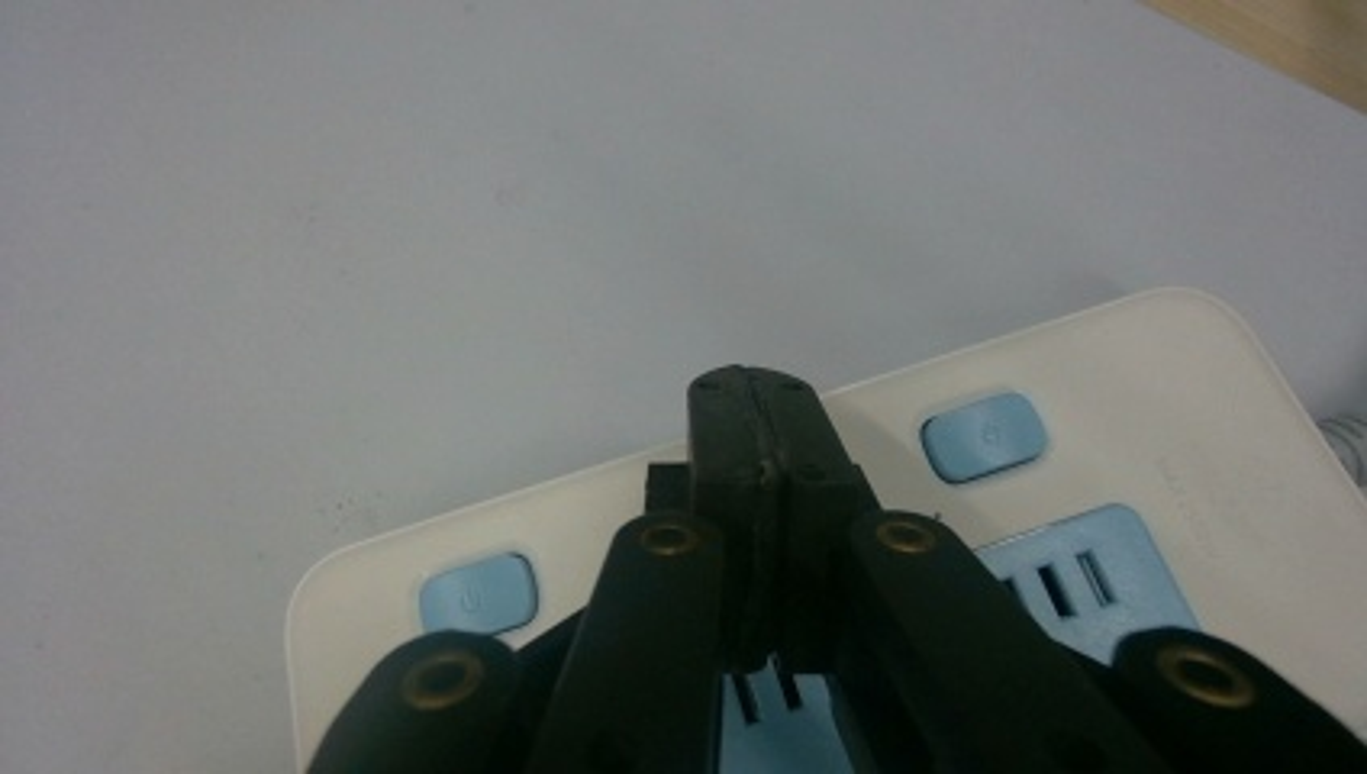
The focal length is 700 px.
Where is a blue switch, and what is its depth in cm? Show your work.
Pixel: (984, 436)
Edges: (931, 455), (1041, 418)
Size in the image = sqrt((1041 - 931)^2 + (455 - 418)^2) = 116 px
Actual size ≈ 1.8 cm
Distance from the camera = focal length * actual size / size in the image = 700 * 1.8 / 116 = 10.9 cm
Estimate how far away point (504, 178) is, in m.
0.173
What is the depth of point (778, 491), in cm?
7.7
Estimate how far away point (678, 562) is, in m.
0.068
